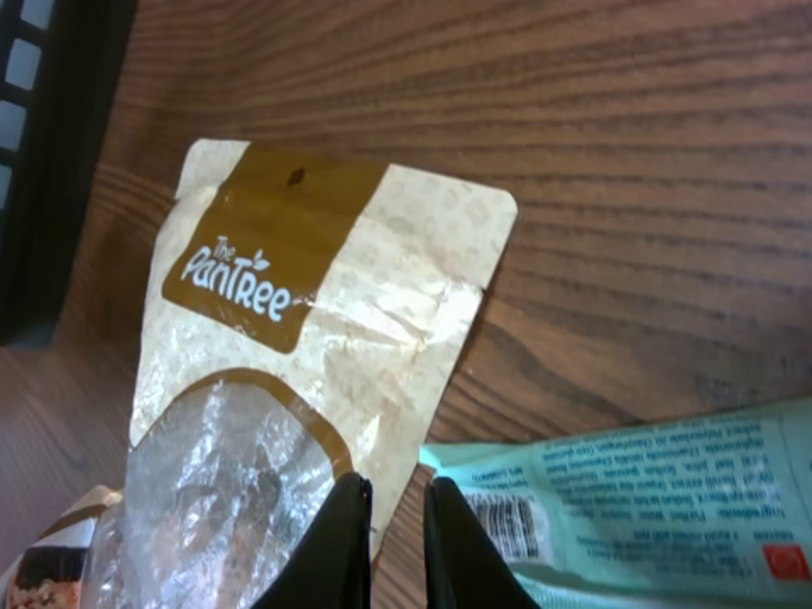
[request] Nudging the green packet at pixel <780, 504> sideways with fingers on its right side in the camera's view: toward the gripper or away from the gripper?
[reply] Toward the gripper.
[request] If the small barcode at pixel <491, 510> were nudged slightly to the right in the image, would the gap between it and the green packet at pixel <780, 504> in the photo shrink?
[reply] Yes.
[request] Moving straight at a fixed speed, which of the small barcode at pixel <491, 510> or the green packet at pixel <780, 504> would take the camera fewer seconds to touch?
[reply] The green packet.
